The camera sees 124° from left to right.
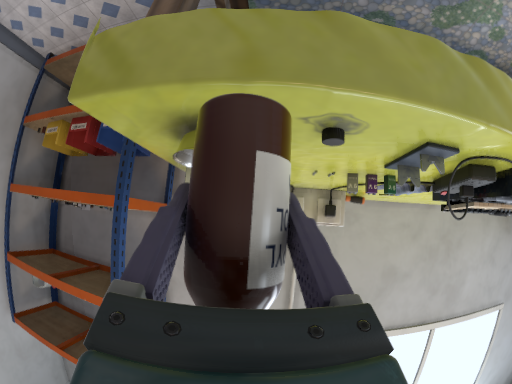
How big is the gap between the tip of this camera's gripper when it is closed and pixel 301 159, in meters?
0.299

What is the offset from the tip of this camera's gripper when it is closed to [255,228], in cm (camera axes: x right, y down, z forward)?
(1.3, 1.3, -5.6)

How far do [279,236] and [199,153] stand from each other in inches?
2.41

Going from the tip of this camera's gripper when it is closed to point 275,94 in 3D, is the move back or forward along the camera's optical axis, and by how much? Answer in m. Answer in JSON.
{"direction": "forward", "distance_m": 0.047}

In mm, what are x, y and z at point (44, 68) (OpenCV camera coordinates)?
(-1273, -743, 869)

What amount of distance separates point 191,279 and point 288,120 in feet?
0.340

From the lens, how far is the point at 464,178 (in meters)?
0.324

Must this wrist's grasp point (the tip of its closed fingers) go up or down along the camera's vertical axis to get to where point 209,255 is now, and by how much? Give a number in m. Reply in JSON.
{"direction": "down", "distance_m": 0.027}

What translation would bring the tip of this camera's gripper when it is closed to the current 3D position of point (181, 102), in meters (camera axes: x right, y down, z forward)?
(-0.069, -0.103, 0.072)

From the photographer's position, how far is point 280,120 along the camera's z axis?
125 millimetres

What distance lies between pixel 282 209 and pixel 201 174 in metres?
0.046

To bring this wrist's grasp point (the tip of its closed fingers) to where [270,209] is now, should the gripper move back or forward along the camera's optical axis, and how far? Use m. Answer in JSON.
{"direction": "back", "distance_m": 0.051}

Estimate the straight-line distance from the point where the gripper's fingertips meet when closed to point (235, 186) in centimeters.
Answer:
5.6

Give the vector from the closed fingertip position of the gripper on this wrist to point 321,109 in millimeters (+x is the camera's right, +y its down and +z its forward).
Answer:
(83, -92, 66)

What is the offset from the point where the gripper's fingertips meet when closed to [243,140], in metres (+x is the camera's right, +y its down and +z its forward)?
(0.007, -0.030, -0.053)

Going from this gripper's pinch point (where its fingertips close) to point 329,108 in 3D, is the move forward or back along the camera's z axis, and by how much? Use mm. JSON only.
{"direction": "forward", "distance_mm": 60}

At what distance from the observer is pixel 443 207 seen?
585 mm

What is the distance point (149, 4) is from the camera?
27.89 inches

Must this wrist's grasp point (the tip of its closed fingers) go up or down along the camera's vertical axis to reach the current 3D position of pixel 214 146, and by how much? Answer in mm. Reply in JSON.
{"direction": "up", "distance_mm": 27}

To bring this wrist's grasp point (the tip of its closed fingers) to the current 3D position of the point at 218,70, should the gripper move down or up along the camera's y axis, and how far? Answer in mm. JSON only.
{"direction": "up", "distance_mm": 118}
